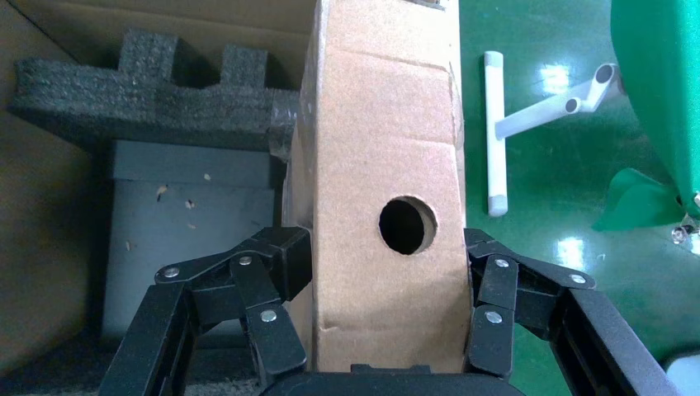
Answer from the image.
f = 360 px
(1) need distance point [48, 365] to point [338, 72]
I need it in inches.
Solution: 14.5 in
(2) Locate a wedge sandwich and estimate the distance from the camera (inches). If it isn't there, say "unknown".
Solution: unknown
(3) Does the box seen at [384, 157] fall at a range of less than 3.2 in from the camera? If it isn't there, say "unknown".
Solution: no
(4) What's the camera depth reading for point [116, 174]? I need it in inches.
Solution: 13.9 in
